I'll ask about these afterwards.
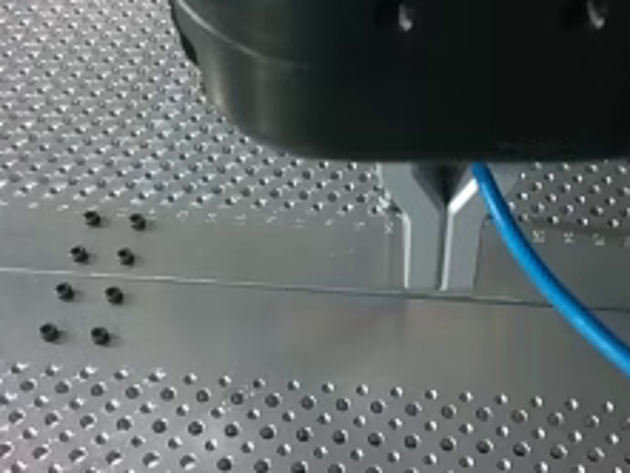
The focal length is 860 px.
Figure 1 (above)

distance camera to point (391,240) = 568 mm
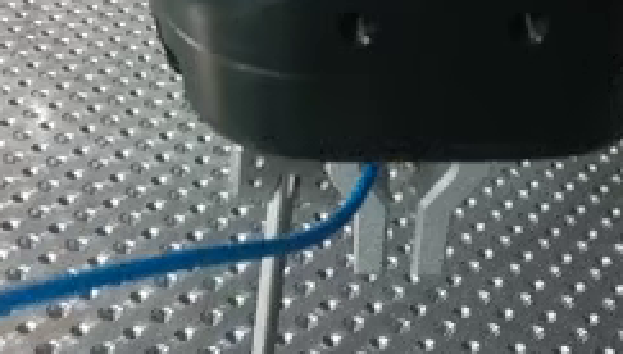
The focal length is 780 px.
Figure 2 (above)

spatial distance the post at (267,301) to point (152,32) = 301 mm
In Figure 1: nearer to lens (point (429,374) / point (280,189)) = point (429,374)
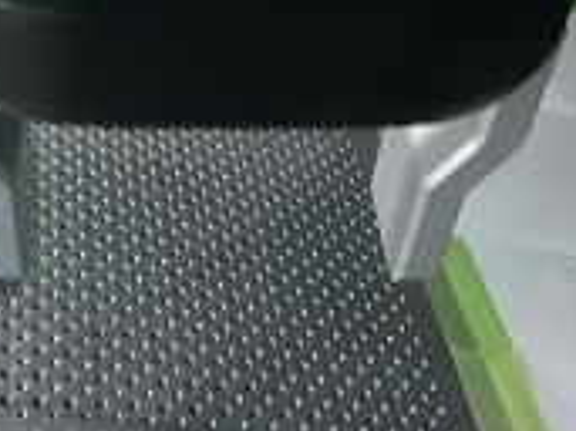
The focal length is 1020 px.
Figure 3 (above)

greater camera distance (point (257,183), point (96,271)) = point (257,183)
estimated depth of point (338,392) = 698 mm
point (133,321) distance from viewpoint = 690 mm
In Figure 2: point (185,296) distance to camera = 329 mm
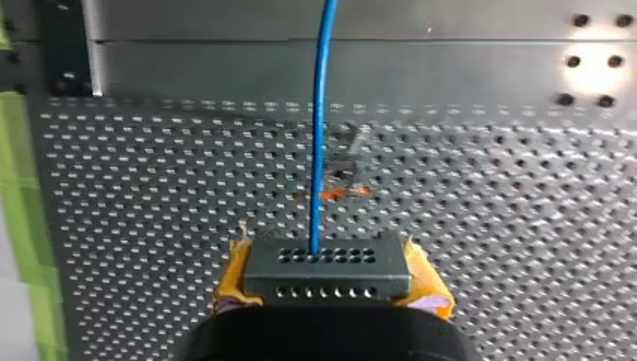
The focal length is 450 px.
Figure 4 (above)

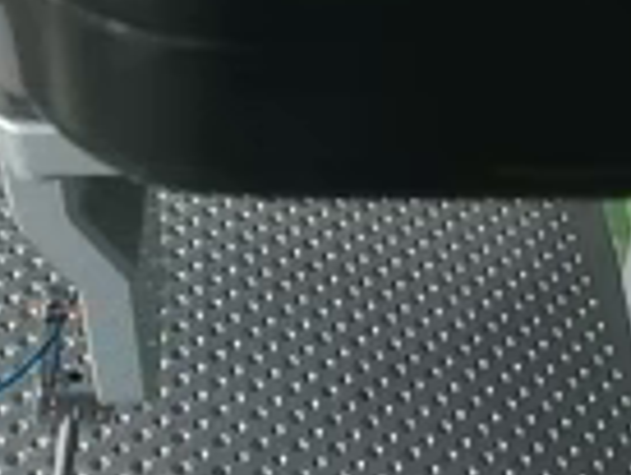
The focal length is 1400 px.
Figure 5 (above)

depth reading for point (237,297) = 780 mm
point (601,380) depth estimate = 788 mm
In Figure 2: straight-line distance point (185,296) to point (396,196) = 129 mm
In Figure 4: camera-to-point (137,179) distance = 455 mm
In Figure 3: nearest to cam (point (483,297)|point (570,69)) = point (483,297)
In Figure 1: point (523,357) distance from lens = 507 mm
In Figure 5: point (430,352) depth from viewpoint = 776 mm
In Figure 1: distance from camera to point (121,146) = 633 mm
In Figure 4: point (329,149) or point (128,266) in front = point (329,149)
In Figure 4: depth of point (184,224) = 463 mm
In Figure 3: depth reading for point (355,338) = 739 mm
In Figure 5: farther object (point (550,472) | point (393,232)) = point (393,232)
